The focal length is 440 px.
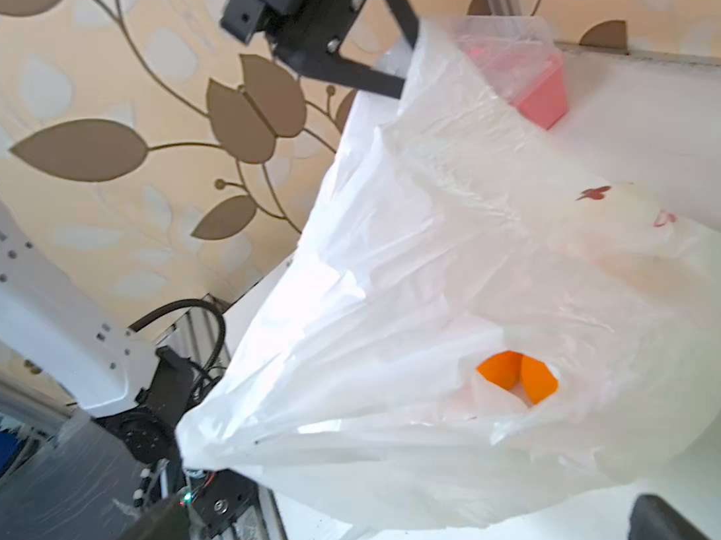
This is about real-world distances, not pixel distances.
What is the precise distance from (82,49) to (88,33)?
2.0 centimetres

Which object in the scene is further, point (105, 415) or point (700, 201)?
point (105, 415)

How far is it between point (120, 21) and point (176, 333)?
43.6 centimetres

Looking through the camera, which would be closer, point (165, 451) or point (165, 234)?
point (165, 451)

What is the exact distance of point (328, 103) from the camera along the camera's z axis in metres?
0.785

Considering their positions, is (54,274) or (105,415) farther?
(105,415)

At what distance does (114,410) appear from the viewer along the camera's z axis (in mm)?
450

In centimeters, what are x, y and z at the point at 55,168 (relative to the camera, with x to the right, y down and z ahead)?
(-41.6, -13.2, 66.1)

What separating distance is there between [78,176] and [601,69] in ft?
2.502

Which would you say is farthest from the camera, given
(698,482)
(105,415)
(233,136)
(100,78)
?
(233,136)

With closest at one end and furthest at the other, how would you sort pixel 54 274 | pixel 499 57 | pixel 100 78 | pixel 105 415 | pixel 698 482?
pixel 698 482 → pixel 54 274 → pixel 105 415 → pixel 499 57 → pixel 100 78

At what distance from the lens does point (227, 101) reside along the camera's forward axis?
716 mm

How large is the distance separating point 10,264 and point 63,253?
389 mm

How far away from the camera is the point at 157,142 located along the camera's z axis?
27.55 inches

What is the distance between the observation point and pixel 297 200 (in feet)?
2.732

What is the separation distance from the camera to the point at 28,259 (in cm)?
37.6

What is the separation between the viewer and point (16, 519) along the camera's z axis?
0.686m

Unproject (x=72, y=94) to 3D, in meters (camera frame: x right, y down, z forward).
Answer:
(-0.378, -0.218, 0.634)

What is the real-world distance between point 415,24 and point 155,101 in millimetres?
549

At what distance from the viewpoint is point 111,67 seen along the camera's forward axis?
0.639m

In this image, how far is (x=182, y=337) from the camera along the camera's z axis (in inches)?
30.00

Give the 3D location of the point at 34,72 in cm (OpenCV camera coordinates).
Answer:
(-40.7, -23.4, 60.9)

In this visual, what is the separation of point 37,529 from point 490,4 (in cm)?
103.7
